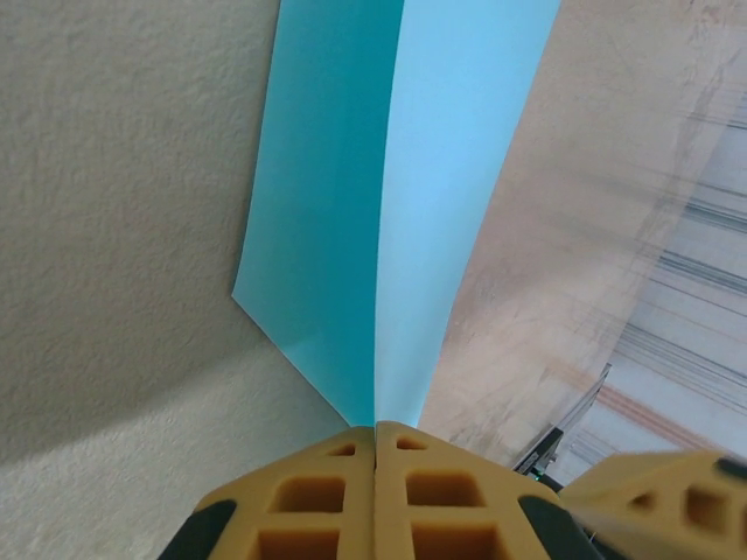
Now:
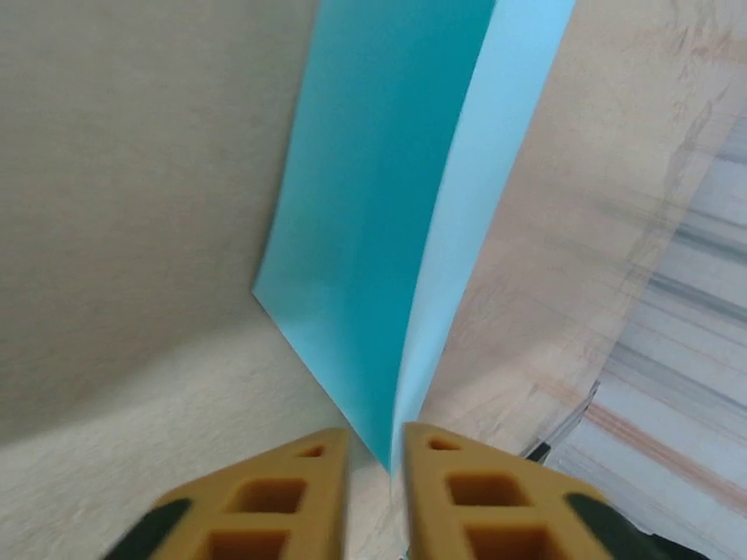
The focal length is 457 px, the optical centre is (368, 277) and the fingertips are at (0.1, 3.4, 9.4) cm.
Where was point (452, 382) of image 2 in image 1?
[459, 371]
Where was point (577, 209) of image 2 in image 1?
[582, 185]
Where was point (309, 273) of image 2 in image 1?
[284, 262]
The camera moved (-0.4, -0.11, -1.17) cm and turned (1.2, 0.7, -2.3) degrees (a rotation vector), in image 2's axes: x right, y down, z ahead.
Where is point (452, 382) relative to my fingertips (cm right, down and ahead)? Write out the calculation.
Match in image 1: (459, 371)
Lens distortion: small
Corrected for the turn = (459, 371) rotated by (-1.2, -0.7, 2.3) degrees = (450, 384)
Parallax in x = 450 − 452 = -2 px, too small to triangulate
Depth by eye ≈ 22.2 cm
Right of the camera = (x − centre x) × depth / focal length = (452 − 368) × 22.2 / 457 = 4.1 cm
Down from the camera = (y − centre y) × depth / focal length = (382 − 277) × 22.2 / 457 = 5.1 cm
From the fingertips = (right, down, depth) − fingertips = (4.1, 5.1, 22.2) − (0.1, 3.4, 9.4) = (4.0, 1.7, 12.8) cm
Would the fingertips close on that exact spot? no
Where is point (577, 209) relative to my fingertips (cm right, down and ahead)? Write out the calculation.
Match in image 1: (582, 185)
Lens distortion: small
Corrected for the turn = (582, 185) rotated by (-1.2, -0.7, 2.3) degrees = (578, 204)
Parallax in y = 204 − 209 = -5 px, too small to triangulate
Depth by eye ≈ 24.4 cm
Right of the camera = (x − centre x) × depth / focal length = (577 − 368) × 24.4 / 457 = 11.2 cm
Down from the camera = (y − centre y) × depth / focal length = (209 − 277) × 24.4 / 457 = -3.6 cm
From the fingertips = (right, down, depth) − fingertips = (11.2, -3.6, 24.4) − (0.1, 3.4, 9.4) = (11.1, -7.0, 15.0) cm
Would the fingertips close on that exact spot? no
